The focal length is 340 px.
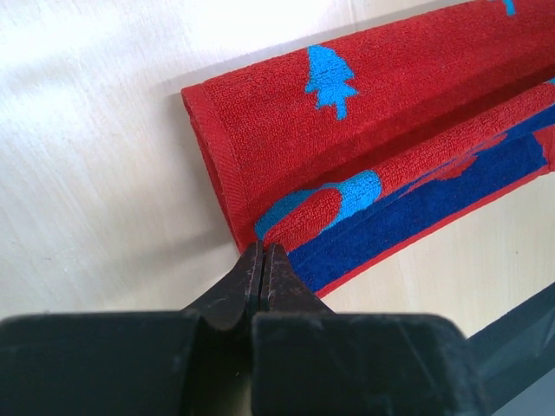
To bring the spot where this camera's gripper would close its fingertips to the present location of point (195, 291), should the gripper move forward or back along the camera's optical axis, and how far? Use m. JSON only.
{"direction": "forward", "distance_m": 0.037}

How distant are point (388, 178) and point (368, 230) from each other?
5.2 cm

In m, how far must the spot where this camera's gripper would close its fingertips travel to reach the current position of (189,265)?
0.053

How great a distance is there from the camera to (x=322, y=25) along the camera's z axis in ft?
0.559

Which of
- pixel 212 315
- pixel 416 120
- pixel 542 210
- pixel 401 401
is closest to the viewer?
pixel 401 401

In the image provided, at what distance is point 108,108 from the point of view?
0.146 metres

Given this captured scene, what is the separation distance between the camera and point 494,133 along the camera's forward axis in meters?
0.188

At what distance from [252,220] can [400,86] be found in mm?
110

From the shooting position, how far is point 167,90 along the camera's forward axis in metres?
0.153

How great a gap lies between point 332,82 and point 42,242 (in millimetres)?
157

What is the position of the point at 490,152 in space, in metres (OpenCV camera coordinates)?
(0.151, -0.043, 0.234)

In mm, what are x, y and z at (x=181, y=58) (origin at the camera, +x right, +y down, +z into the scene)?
(-43, -71, 152)

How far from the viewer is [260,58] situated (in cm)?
16.4

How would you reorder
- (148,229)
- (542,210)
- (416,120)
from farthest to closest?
(542,210), (416,120), (148,229)

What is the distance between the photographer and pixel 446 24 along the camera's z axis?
0.186 meters

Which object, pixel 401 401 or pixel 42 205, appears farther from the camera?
pixel 42 205

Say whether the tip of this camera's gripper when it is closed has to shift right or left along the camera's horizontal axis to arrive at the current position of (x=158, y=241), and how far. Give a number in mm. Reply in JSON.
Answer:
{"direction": "left", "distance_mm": 55}

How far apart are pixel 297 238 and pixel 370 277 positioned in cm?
10.0

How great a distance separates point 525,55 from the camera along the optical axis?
20.9cm

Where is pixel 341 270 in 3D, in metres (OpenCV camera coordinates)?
(0.040, 0.036, 0.212)

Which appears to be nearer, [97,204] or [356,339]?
[356,339]

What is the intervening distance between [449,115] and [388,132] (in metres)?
0.045

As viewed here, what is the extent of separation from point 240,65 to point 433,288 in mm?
214

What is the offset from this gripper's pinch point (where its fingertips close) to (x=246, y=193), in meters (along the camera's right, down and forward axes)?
(-0.009, -0.026, 0.016)

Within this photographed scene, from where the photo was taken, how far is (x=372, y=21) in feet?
0.588

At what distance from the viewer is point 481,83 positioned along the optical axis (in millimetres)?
202
